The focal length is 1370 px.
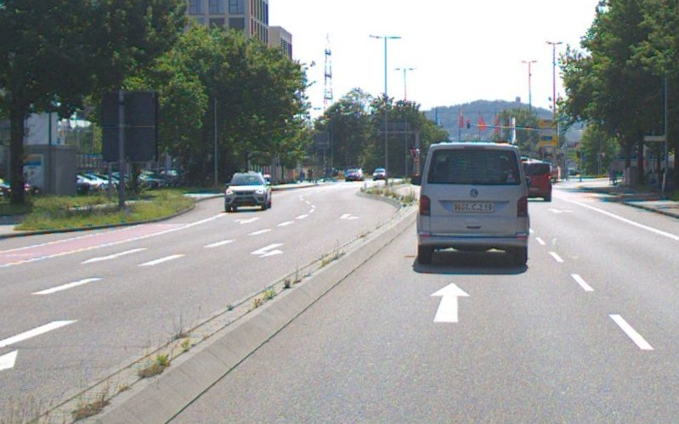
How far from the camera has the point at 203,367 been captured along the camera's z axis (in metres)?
10.1

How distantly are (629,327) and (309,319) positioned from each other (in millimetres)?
3304

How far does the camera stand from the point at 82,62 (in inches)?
2142

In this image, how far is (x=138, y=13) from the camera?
5853 cm

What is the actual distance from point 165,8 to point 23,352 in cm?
4796

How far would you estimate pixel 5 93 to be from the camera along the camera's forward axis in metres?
59.2

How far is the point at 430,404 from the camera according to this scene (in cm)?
921

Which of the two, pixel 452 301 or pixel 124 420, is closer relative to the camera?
pixel 124 420

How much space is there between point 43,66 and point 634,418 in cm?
4787

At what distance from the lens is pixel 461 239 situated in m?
21.5

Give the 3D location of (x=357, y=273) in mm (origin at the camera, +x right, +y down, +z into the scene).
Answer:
(277, 890, 21045)

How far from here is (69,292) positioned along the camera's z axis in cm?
1937

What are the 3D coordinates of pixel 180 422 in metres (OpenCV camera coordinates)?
(-0.95, 1.21, 8.49)

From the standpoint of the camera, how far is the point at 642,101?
74673 millimetres

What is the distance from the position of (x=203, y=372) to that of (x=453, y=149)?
12.3 metres

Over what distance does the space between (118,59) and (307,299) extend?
42323 mm

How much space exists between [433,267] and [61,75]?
35.0 meters

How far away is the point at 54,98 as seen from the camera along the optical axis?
194ft

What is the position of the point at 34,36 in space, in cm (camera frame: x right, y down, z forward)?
(-1226, -679, 5708)

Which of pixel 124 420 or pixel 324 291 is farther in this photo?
pixel 324 291
